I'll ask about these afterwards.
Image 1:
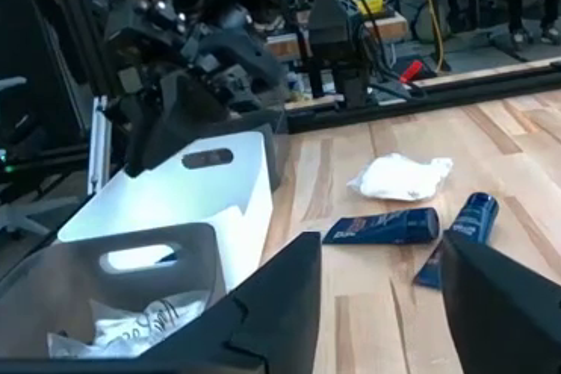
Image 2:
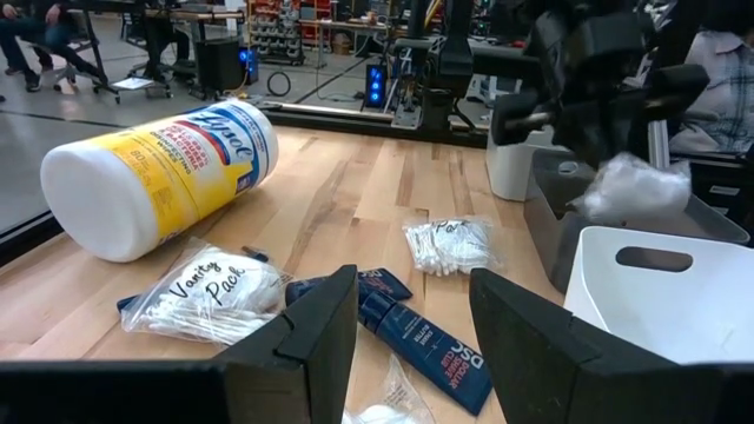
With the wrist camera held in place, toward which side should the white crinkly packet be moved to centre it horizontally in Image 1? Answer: Left
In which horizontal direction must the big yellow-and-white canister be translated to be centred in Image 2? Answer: Right
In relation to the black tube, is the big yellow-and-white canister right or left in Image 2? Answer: Left
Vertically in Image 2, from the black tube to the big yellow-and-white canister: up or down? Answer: Up
